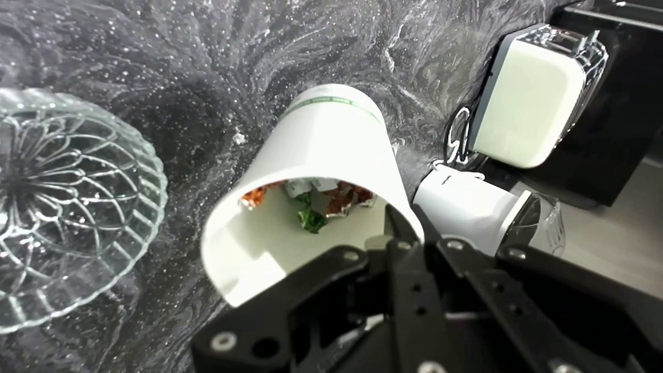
Let me know the depth of the white appliance at column 461, row 207. Use inches. No need to be exact. Digits only.
29
In terms of distance to the camera, which is greater: the cup at column 331, row 144 or the cream boxy machine at column 536, row 103?
cream boxy machine
What's the depth to pixel column 62, row 155 (inches)? No need to be exact. Digits only.
9
Is it pixel column 111, row 313 or pixel column 408, row 50 that's farther from the camera?
pixel column 408, row 50
Distance of pixel column 49, row 158 from the lens (inches)? No need to be exact. Digits only.
9
How long would a straight line from the white appliance at column 461, row 207 to the cup at column 331, row 144 be (inches)? No need to be exact. Digits only.
25
